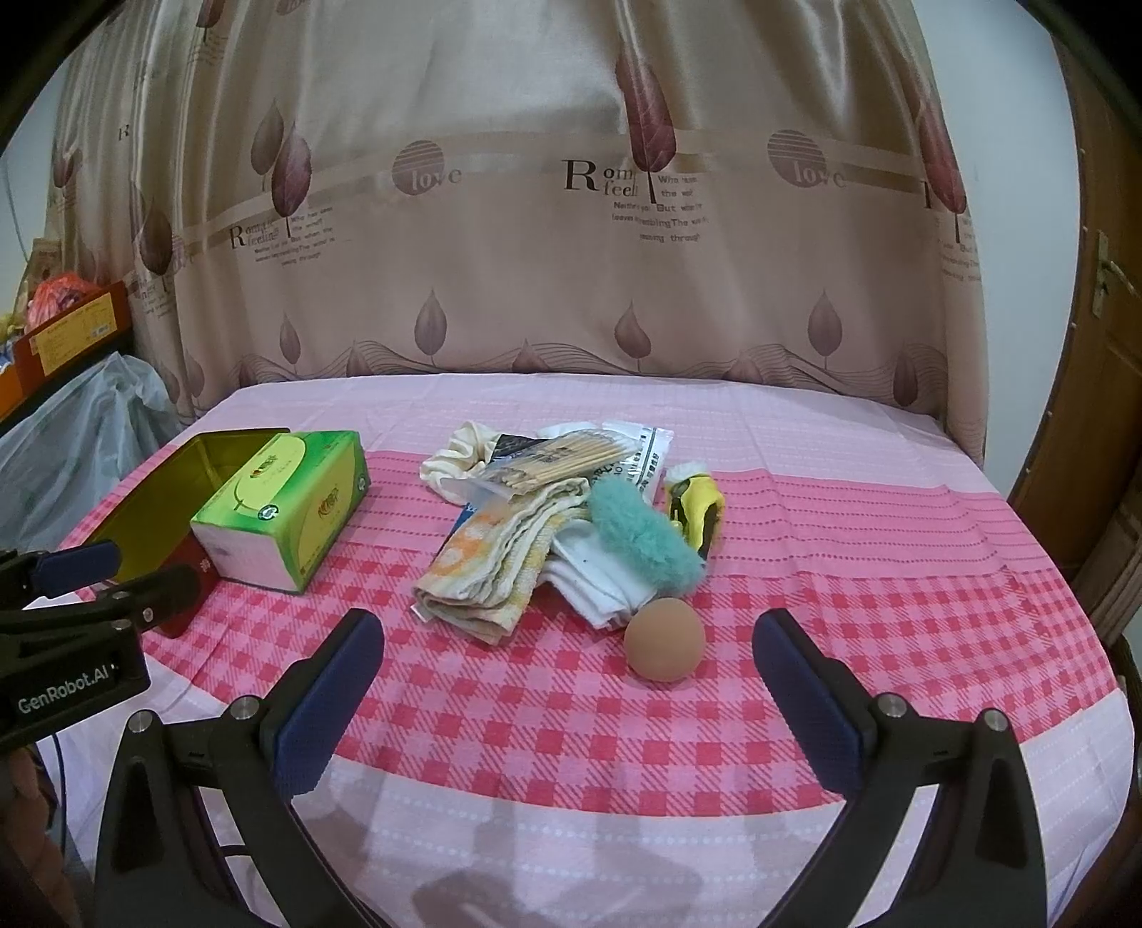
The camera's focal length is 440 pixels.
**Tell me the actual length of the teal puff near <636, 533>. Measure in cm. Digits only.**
8.3

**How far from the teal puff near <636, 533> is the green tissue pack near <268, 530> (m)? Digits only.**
0.227

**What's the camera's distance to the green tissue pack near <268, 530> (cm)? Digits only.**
23.2

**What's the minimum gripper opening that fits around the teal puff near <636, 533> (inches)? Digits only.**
1.3

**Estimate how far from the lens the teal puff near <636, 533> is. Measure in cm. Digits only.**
22.9

